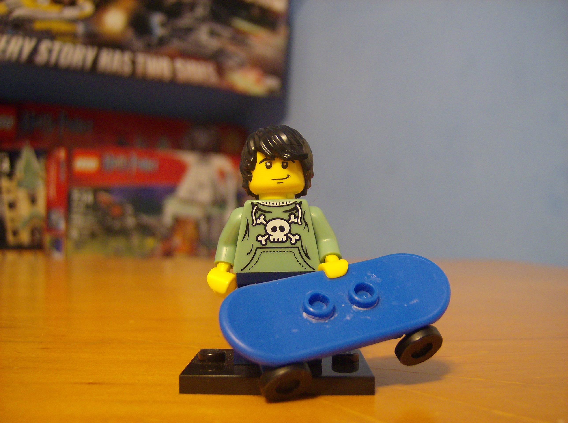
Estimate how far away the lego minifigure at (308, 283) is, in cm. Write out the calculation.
Edge pixels: (282, 125), (282, 401)
True size ≈ 5.0 cm
Size in the image = 401 - 125 = 276 px
Focal length ≈ 590 px
Depth = focal length * true size / size in the image = 590 * 5.0 / 276 = 10.7 cm
